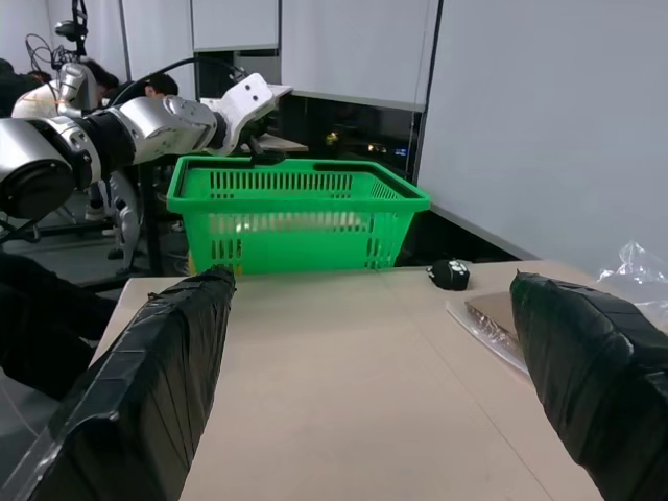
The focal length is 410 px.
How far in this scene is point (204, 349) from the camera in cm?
8.0

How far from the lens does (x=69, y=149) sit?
348 mm

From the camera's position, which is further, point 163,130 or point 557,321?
point 163,130

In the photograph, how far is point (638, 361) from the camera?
0.200 ft

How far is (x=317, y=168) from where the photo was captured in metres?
0.85

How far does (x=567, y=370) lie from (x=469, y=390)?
381 mm

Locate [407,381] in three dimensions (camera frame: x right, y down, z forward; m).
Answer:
(0.084, 0.140, 0.432)

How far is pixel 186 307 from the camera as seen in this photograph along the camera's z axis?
7.5cm

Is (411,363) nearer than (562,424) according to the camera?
No

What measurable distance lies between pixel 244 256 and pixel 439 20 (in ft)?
3.25

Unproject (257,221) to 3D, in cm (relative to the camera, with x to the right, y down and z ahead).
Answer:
(-10.7, -4.2, 62.0)

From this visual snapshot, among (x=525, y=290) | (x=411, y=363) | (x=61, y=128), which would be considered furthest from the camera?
(x=411, y=363)

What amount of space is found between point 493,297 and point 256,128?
0.38 metres

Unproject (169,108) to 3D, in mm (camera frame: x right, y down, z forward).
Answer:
(-160, -143, 412)

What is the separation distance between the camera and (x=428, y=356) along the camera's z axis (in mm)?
476

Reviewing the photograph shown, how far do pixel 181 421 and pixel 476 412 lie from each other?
385 mm

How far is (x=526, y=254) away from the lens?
0.93m

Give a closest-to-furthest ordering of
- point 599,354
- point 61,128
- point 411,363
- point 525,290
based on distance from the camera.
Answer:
point 599,354
point 525,290
point 61,128
point 411,363

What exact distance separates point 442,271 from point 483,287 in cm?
7.1

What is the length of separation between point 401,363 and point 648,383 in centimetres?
41.9

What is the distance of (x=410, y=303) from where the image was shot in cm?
58.8

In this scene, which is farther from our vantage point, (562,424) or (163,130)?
(163,130)

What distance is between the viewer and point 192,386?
73mm
